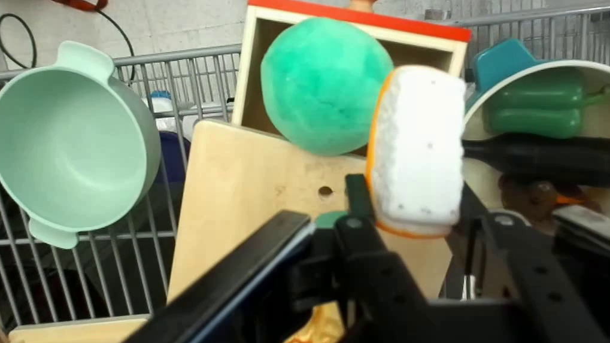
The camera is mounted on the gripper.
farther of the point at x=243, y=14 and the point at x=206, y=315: point at x=243, y=14
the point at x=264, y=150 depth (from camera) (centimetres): 23
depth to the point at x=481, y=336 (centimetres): 9
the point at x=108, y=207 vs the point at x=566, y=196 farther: point at x=108, y=207
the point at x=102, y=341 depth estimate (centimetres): 42
